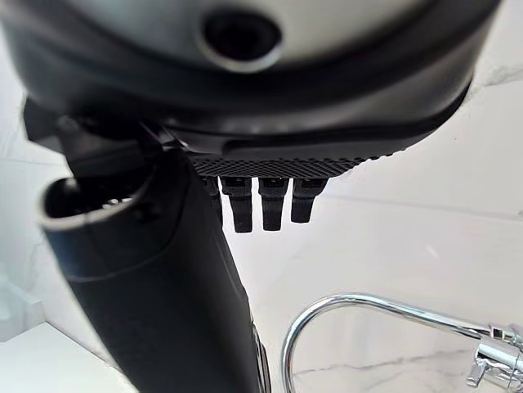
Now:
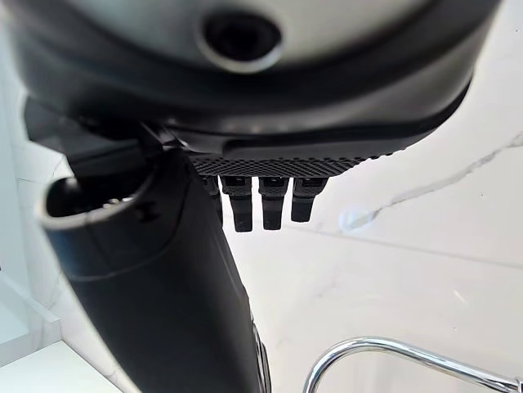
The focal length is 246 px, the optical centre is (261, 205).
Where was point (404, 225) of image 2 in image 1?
[381, 178]
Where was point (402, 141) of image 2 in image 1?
on the gripper
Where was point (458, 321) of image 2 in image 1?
[433, 271]
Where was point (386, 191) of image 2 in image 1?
hidden
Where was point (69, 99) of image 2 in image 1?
on the gripper
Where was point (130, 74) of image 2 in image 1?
on the gripper
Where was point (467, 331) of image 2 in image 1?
[443, 280]
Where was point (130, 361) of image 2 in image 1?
on the gripper
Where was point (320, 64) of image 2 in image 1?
on the gripper
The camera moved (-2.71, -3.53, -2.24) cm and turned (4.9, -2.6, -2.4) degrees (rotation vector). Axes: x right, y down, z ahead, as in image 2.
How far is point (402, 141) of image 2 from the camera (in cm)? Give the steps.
Same point in image 1: it moves with the camera, so can't triangulate
Depth by eye ≈ 7.0 cm
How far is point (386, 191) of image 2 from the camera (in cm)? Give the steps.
Same point in image 1: hidden, so can't triangulate
Depth by eye ≈ 42.9 cm
